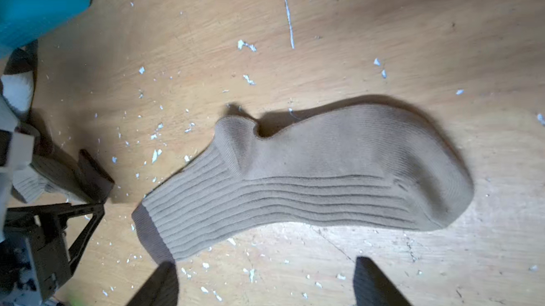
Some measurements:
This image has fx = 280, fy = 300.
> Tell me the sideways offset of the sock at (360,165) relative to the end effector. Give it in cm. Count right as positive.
+6.4
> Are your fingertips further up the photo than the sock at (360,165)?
no
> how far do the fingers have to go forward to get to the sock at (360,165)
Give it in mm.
84
